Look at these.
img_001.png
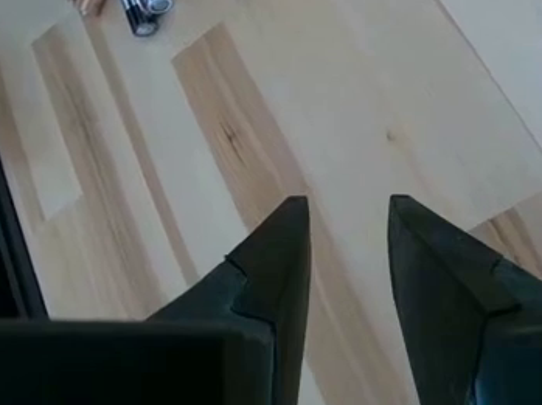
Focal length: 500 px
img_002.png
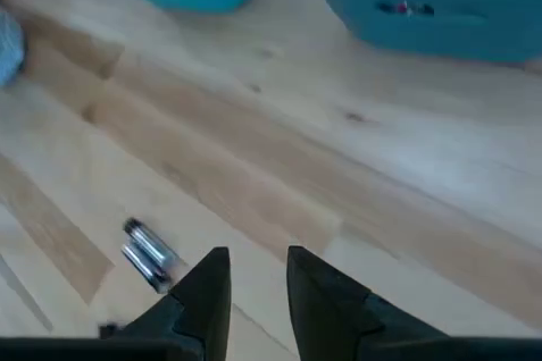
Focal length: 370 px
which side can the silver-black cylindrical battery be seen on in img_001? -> Left.
